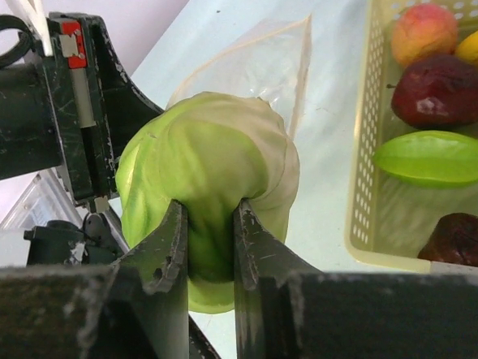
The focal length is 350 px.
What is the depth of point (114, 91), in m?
0.192
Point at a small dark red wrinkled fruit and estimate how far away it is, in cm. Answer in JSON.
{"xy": [464, 244], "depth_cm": 28.6}
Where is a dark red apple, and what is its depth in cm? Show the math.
Pixel: (445, 92)
Edge pixels: (443, 54), (443, 129)
Size in the image = 129 − 54 = 75 px
Actual size ≈ 7.0 cm
Distance from the camera = focal length × actual size / size in the image = 350 × 7.0 / 75 = 32.7 cm
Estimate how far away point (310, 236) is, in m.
0.397
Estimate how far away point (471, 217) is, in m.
0.300
